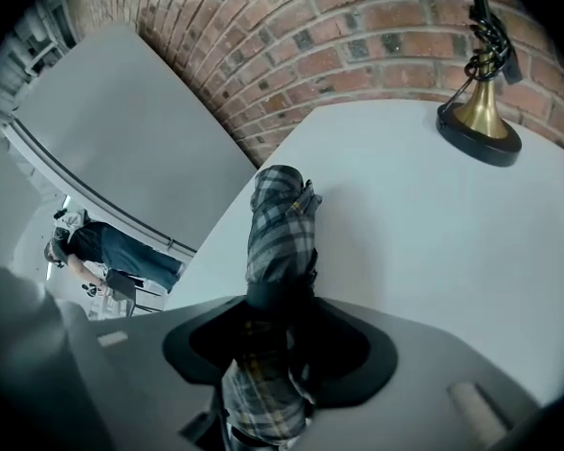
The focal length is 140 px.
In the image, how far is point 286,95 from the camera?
33.0 cm

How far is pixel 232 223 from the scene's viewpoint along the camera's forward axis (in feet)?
0.773

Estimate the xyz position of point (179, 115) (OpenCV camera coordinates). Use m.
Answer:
(-0.356, -0.389, 0.372)

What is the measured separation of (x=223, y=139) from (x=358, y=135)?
1.733ft

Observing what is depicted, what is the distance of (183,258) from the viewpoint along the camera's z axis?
0.531m

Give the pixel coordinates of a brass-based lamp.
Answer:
(479, 130)

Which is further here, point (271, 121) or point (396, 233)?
point (271, 121)

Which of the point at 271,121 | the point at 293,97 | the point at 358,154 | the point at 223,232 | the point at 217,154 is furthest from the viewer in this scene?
the point at 217,154

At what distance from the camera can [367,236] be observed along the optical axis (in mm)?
126

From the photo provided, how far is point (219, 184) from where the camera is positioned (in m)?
0.569

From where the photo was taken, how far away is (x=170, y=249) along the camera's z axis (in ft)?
1.587

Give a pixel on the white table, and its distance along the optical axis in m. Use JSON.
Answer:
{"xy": [408, 244], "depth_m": 0.103}

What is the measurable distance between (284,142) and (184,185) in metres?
0.408

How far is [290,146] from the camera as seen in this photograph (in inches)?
10.72

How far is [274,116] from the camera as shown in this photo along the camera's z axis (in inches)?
16.66

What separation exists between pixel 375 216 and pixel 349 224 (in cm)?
2.7

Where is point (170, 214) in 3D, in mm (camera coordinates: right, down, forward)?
(-409, -40, 457)

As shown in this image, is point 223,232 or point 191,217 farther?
point 191,217

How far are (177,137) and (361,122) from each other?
55.4 centimetres

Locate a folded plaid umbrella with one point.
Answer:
(281,230)
